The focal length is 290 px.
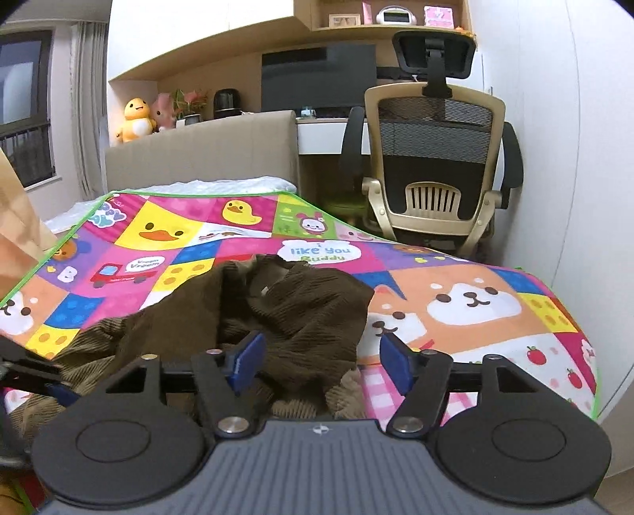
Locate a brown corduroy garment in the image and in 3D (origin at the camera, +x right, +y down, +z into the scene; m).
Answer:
[293, 313], at (-0.029, 0.043, 0.289)

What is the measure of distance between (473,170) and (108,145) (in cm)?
228.6

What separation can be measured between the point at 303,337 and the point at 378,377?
3.30 inches

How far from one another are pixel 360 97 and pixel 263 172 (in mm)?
724

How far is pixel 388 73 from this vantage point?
1.473 meters

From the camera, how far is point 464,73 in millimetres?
691

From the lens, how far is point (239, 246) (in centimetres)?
54.8

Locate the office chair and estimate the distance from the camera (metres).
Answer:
(432, 159), 0.901 metres

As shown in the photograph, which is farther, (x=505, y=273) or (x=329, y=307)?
(x=505, y=273)

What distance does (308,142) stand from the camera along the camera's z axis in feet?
4.344

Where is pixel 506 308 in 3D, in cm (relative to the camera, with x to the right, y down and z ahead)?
(25.6, 5.3, 35.6)

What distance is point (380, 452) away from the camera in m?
0.049

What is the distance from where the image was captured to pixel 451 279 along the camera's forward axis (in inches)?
16.91

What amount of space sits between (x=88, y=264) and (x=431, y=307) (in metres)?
0.643

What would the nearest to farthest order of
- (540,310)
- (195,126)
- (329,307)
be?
1. (329,307)
2. (540,310)
3. (195,126)

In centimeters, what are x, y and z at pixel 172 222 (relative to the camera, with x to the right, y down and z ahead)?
(-40.4, -12.7, 71.5)

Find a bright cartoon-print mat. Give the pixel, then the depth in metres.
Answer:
(468, 301), 0.373 metres

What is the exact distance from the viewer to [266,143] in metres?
1.301

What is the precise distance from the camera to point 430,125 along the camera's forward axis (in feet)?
2.711

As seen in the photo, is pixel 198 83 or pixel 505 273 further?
pixel 198 83
